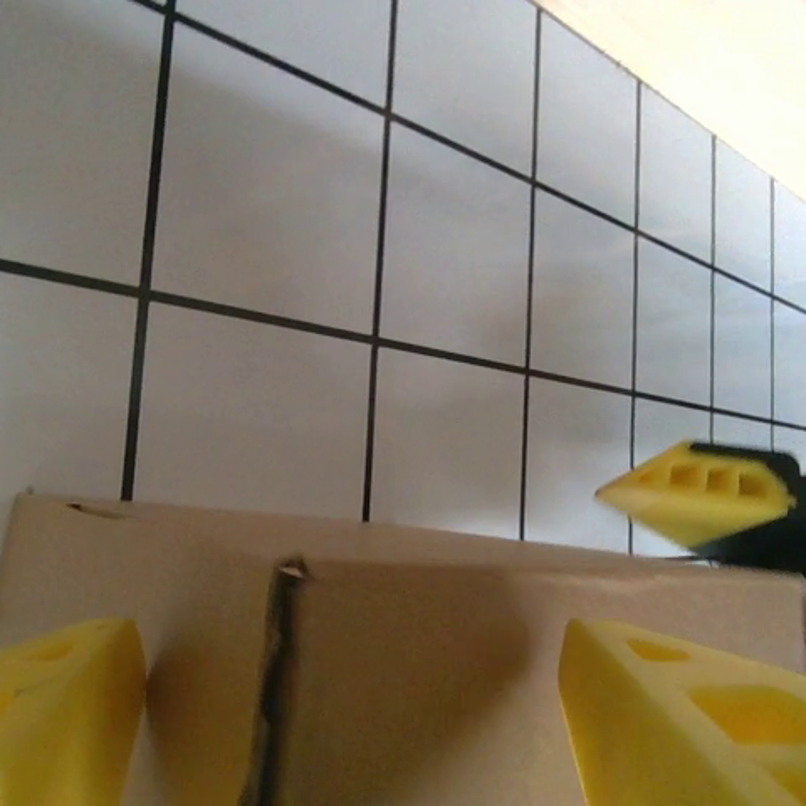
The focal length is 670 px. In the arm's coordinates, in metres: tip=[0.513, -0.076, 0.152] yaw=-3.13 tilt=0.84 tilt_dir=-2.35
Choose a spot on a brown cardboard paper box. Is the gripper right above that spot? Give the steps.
Brown cardboard paper box: at (373, 670)
Where the gripper would land: (349, 648)
Offset right in the picture: about -0.005 m (as if seen from straight overhead; perspective puts the point's pixel right of the landing spot)
Offset up in the picture: about 0.000 m
Picture right, in the arm's axes = (cos(yaw), sin(yaw)) = (cos(-3.13), sin(-3.13)) = (-1.000, -0.012)
Picture up, in the arm's axes = (-sin(yaw), cos(yaw)) = (0.012, -1.000)
Move = offset right * picture right + offset up * picture up = -0.005 * (-1.000, -0.012) + 0.000 * (0.012, -1.000) = (0.005, 0.000) m
Target = tip + move = (0.513, -0.076) + (0.005, 0.000) = (0.518, -0.076) m
Distance to move = sqrt(0.005^2 + 0.000^2) = 0.005 m
Lined up (within 0.02 m)? 0.005 < 0.02, so yes
